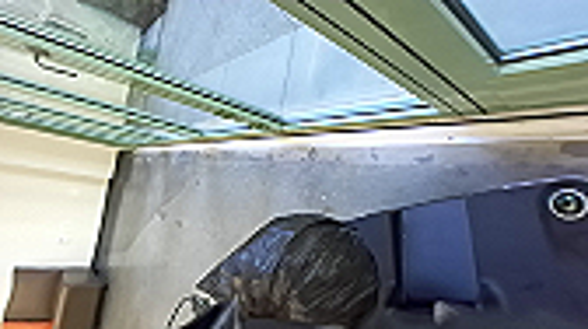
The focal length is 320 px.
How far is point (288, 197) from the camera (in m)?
1.56
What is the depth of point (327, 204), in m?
1.35
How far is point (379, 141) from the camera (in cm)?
121.0
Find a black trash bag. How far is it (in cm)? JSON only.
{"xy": [299, 274], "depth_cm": 59.6}
